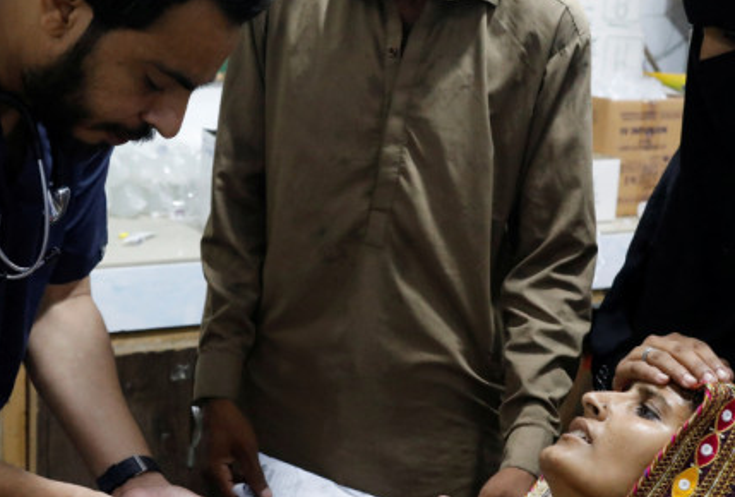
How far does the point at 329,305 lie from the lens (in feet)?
6.89

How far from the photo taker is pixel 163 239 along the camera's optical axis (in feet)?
10.0

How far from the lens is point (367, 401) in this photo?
6.91ft

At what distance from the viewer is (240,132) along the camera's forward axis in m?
2.10

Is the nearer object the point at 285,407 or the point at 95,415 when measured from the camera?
the point at 95,415

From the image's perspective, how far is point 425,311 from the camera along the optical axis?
2.07 meters

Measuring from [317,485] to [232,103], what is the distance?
0.68 m

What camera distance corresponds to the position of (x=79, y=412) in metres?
1.81

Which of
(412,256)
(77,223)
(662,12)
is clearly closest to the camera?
(77,223)

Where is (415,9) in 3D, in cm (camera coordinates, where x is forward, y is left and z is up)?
(204, -8, 40)

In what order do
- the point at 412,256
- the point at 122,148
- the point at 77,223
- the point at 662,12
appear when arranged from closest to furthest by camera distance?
the point at 77,223 → the point at 412,256 → the point at 122,148 → the point at 662,12

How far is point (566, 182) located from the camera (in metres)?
2.03

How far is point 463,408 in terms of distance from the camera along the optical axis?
2.13 m

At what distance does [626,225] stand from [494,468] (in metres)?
1.51

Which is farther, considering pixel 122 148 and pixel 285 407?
pixel 122 148

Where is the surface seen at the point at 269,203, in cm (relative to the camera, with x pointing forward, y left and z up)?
(211, 17, 8)

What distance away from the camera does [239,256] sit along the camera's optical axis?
213 centimetres

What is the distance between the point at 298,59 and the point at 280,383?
570mm

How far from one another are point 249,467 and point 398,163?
1.88 feet

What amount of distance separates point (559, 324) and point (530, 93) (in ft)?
1.26

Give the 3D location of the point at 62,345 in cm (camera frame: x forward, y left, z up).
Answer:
(183, 47, -15)

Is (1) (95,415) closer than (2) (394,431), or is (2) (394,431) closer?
(1) (95,415)

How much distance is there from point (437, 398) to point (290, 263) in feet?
1.15
